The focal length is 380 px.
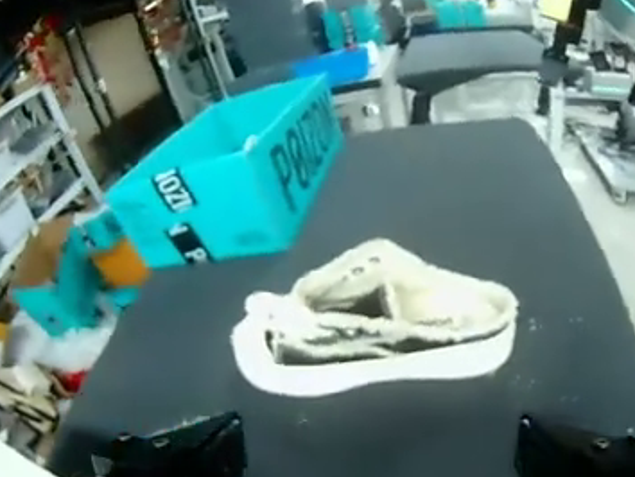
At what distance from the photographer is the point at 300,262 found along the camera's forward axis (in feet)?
1.656

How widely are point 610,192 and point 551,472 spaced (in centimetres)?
203.0

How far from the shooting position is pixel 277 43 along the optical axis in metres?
1.627

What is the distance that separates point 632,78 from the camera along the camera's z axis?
6.856ft

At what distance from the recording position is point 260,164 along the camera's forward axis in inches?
18.83

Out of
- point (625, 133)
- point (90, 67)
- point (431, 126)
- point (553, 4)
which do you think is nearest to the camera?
point (553, 4)

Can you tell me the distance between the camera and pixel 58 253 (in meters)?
1.405

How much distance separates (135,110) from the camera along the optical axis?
115.62 inches

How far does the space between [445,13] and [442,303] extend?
274.1cm

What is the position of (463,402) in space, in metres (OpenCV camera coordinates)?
(0.119, 0.135, 0.276)

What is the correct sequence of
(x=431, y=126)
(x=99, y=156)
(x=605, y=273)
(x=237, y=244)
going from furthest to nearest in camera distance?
(x=99, y=156), (x=431, y=126), (x=237, y=244), (x=605, y=273)

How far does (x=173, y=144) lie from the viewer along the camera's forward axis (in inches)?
27.83

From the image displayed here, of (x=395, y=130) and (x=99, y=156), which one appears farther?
(x=99, y=156)

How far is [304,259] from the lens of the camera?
508 millimetres

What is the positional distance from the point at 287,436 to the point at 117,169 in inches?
104.49

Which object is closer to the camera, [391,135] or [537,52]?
[391,135]

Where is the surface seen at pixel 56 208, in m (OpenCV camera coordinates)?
(-1.545, -0.227, 1.842)

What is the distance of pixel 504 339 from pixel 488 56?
4.577ft

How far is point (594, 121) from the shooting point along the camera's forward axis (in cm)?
211.5

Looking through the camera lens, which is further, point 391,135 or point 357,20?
point 357,20

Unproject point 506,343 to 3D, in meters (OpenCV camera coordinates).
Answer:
(0.159, 0.087, 0.284)

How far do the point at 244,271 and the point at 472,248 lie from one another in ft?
1.001

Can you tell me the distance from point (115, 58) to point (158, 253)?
3.036m
